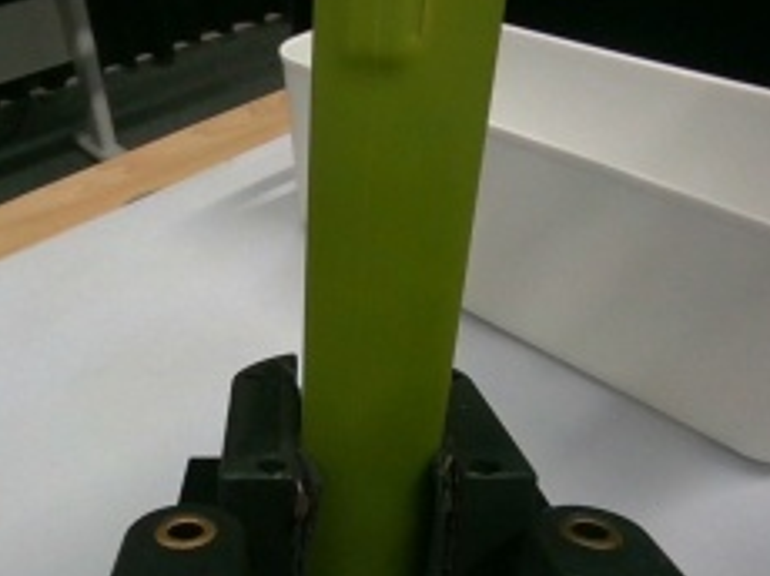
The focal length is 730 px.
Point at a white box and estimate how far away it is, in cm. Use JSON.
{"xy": [734, 229], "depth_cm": 22.5}
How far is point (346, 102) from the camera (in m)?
0.067
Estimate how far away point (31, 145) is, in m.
1.954
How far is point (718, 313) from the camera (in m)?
0.245
